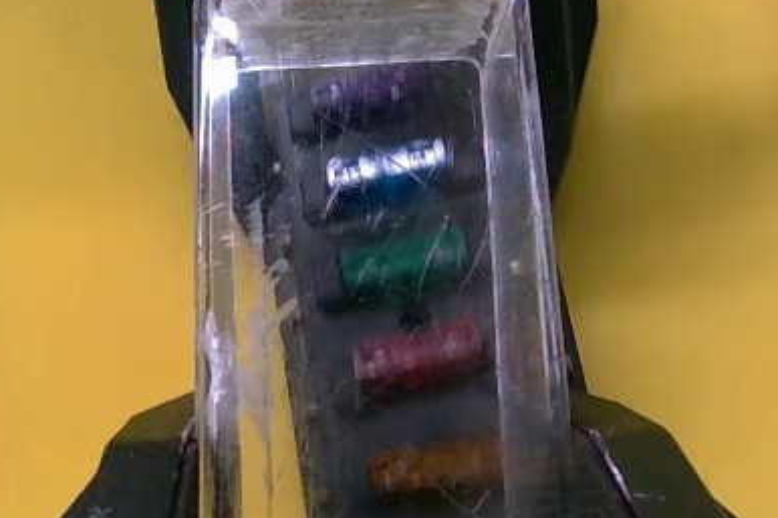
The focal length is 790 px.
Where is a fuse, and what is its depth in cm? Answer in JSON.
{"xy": [418, 359], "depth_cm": 10.1}
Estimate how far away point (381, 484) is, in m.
0.10
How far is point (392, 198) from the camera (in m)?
0.10
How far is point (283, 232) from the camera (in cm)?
10.5
